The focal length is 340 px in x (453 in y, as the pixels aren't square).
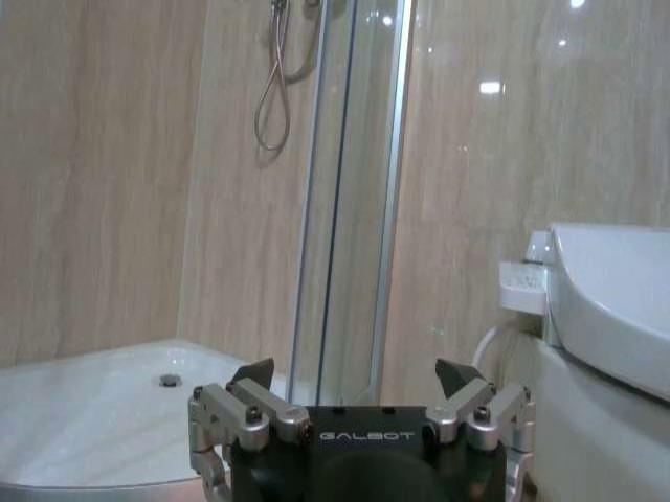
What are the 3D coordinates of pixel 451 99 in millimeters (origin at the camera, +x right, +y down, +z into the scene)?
(338, -357, 1039)

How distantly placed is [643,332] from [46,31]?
134.0 centimetres

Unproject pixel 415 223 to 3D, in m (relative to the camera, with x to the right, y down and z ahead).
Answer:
(0.232, -0.078, 1.068)

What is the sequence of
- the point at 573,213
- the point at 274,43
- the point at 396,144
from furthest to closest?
the point at 274,43
the point at 396,144
the point at 573,213

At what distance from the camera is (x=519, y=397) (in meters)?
0.155

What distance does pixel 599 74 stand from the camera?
2.902 feet

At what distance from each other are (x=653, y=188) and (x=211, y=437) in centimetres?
107.5

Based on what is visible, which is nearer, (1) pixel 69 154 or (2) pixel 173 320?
(1) pixel 69 154

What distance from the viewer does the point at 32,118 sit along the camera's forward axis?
90.6cm

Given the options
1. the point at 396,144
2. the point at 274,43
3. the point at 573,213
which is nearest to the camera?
the point at 573,213

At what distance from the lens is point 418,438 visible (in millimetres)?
133

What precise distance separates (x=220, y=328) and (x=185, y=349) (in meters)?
0.151

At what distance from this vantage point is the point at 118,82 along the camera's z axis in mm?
1107

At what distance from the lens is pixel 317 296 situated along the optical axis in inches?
28.85

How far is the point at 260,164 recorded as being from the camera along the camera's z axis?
1.290 m

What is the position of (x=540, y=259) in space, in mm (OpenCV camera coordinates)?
(441, 6, 753)

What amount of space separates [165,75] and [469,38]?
106.4cm

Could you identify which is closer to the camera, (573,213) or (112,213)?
(573,213)

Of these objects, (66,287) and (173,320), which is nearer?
(66,287)

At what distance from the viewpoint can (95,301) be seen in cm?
110.8

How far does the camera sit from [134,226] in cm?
121.0

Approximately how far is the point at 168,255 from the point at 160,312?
0.557 ft

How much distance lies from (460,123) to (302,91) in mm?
562
